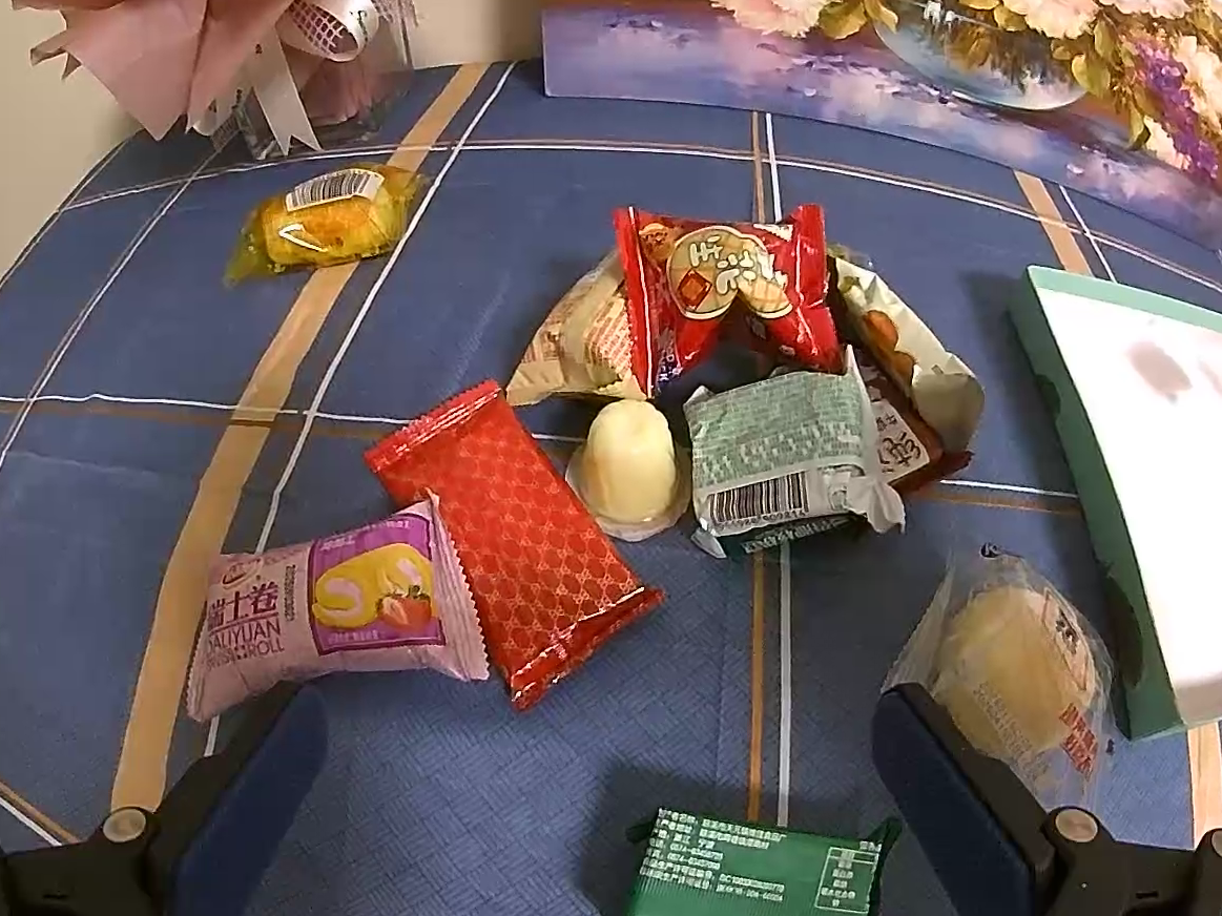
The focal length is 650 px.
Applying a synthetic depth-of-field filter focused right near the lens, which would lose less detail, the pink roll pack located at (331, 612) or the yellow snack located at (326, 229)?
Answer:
The pink roll pack.
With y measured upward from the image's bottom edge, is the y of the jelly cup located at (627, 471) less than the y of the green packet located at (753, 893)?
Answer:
No.
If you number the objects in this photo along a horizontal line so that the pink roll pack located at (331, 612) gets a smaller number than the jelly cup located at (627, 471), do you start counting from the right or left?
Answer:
Left.
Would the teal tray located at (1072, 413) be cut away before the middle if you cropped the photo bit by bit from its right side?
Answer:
Yes.
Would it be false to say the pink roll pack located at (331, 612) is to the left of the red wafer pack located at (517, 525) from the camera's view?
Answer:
No.
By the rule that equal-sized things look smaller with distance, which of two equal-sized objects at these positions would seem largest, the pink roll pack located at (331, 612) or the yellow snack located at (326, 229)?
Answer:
The pink roll pack.
